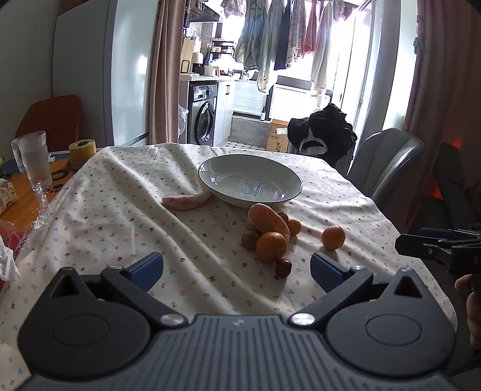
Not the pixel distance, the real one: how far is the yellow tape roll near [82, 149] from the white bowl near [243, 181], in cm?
Around 42.4 centimetres.

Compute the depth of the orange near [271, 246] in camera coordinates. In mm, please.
Around 282 millimetres.

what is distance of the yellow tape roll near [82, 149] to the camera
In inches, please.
Around 18.5 inches.

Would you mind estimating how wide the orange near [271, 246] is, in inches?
Around 1.6 inches.

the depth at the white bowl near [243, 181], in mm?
Around 478 millimetres.

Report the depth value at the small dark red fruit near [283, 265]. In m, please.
Around 0.273 metres.

